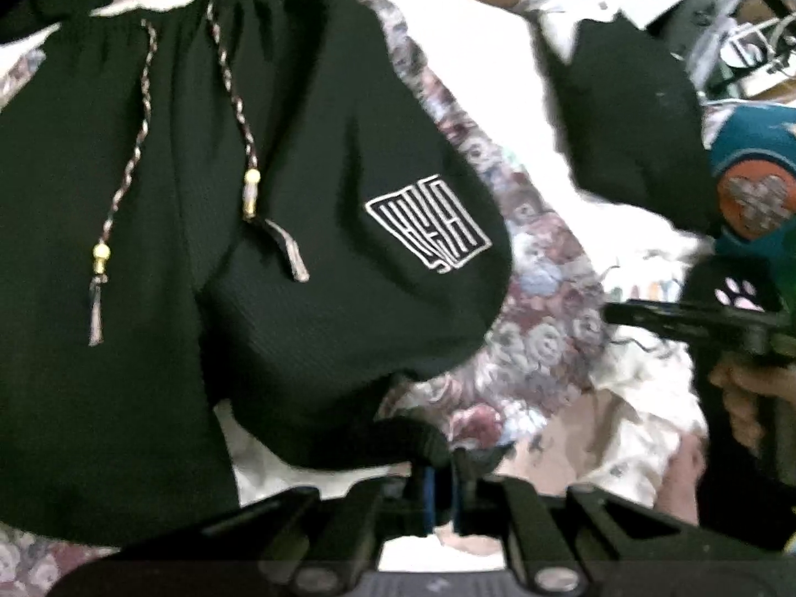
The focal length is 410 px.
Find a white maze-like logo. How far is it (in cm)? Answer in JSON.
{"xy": [427, 225], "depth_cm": 28.7}
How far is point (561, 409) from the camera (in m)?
0.315
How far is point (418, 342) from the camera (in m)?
0.271
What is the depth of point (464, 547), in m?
0.285
